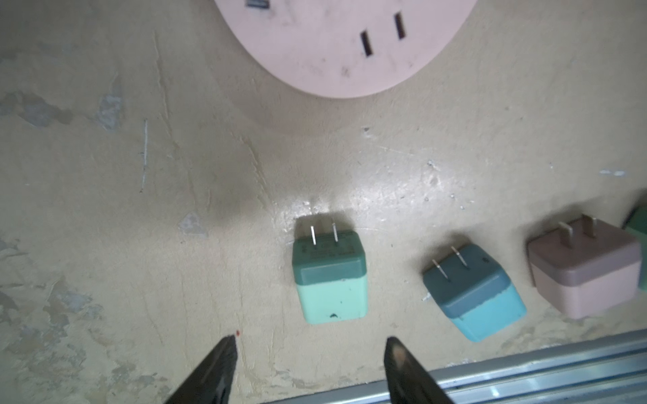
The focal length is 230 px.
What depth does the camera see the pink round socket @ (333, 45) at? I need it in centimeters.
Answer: The depth is 8.2 cm.
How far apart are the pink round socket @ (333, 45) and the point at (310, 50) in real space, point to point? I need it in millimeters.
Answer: Approximately 9 mm.
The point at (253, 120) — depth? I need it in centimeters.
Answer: Somewhere near 11.9 cm.
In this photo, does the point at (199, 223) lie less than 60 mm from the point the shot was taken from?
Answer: no
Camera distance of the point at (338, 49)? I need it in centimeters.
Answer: The depth is 8.3 cm.
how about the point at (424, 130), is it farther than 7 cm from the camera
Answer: yes
